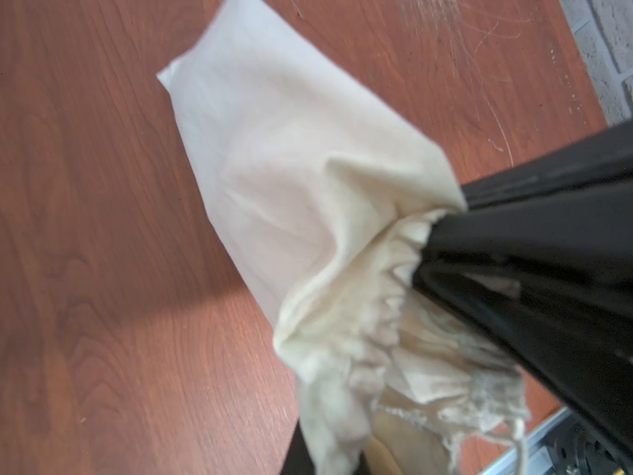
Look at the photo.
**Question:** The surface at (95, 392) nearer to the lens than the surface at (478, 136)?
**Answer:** Yes.

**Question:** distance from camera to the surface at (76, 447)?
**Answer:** Approximately 19.0 centimetres.

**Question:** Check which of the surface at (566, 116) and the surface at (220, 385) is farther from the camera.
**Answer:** The surface at (566, 116).

